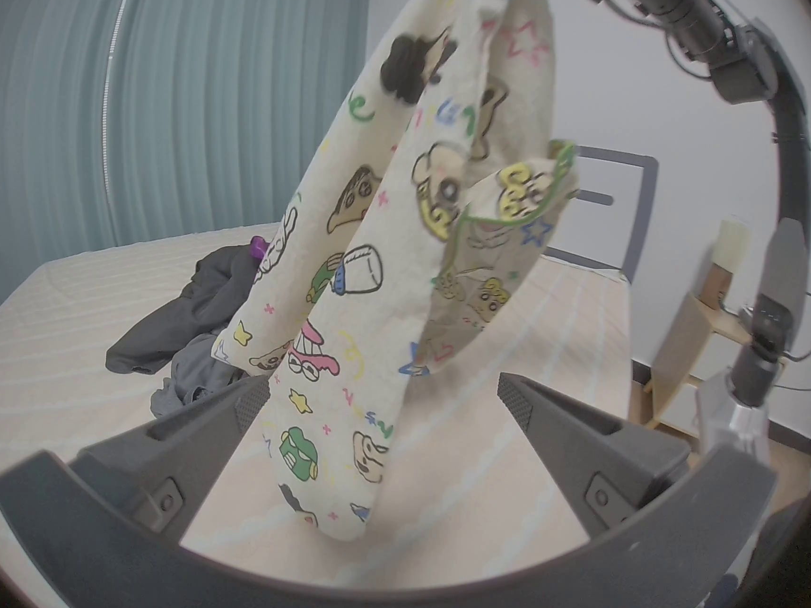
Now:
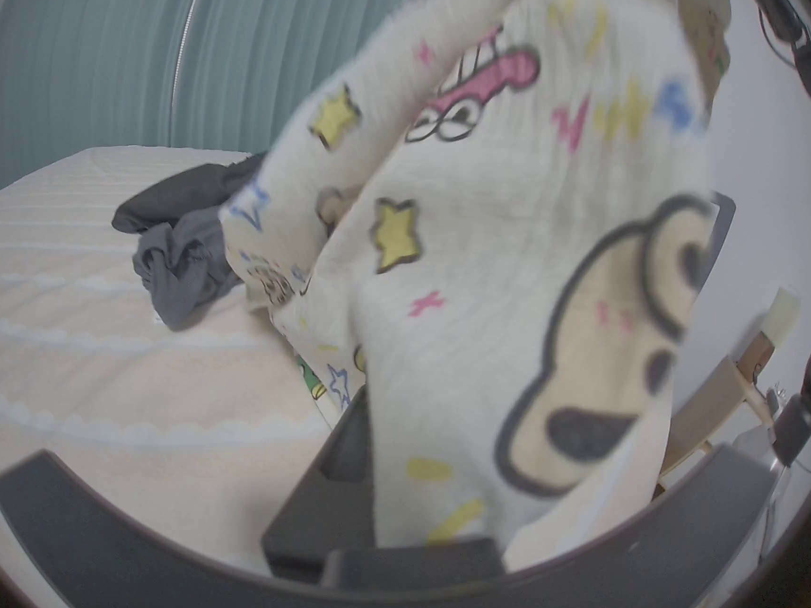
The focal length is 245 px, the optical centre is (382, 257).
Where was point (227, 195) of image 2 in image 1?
[202, 328]
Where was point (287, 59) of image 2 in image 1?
[208, 128]
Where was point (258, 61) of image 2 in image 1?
[181, 136]
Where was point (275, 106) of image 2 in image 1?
[208, 177]
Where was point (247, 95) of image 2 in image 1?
[178, 173]
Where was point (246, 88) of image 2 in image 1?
[176, 166]
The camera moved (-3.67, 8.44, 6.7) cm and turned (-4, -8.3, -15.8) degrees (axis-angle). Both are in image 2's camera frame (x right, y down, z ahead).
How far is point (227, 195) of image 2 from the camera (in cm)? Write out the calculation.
Match in image 1: (202, 328)
Lens distortion: too large to triangulate
Depth by eye ≈ 26.9 cm
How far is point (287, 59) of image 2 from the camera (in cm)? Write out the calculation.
Match in image 1: (208, 128)
Lens distortion: too large to triangulate
Depth by eye ≈ 106.1 cm
